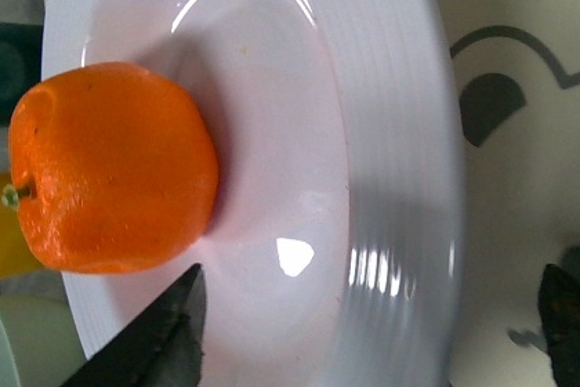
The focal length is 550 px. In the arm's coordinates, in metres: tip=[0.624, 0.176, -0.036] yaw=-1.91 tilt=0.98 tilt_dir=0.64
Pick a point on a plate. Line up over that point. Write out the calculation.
Plate: at (385, 93)
Spot straight below the gripper: (383, 273)
Gap right in the picture ≈ 0.000 m
Gap up in the picture ≈ 0.033 m
Picture right, in the arm's axes = (cos(yaw), sin(yaw)) = (cos(-1.91), sin(-1.91)) = (-0.333, -0.943)
Picture up, in the arm's axes = (-sin(yaw), cos(yaw)) = (0.943, -0.333)
Move = gap right * picture right + gap up * picture up = 0.000 * (-0.333, -0.943) + 0.033 * (0.943, -0.333) = (0.031, -0.011) m
Goal = tip + move = (0.624, 0.176) + (0.031, -0.011) = (0.655, 0.165) m
Length of the move = sqrt(0.031^2 + (-0.011)^2) = 0.033 m
Lined up before moving (within 0.02 m)? 0.033 >= 0.02, so no
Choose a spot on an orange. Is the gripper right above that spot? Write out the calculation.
Orange: at (112, 169)
Spot straight below the gripper: (383, 273)
Gap right in the picture ≈ -0.091 m
Gap up in the picture ≈ 0.014 m
Picture right, in the arm's axes = (cos(yaw), sin(yaw)) = (cos(-1.91), sin(-1.91)) = (-0.333, -0.943)
Picture up, in the arm's axes = (-sin(yaw), cos(yaw)) = (0.943, -0.333)
Move = gap right * picture right + gap up * picture up = -0.091 * (-0.333, -0.943) + 0.014 * (0.943, -0.333) = (0.044, 0.081) m
Goal = tip + move = (0.624, 0.176) + (0.044, 0.081) = (0.668, 0.257) m
Length of the move = sqrt(0.044^2 + 0.081^2) = 0.092 m
Lined up (within 0.02 m)? 0.092 >= 0.02, so no
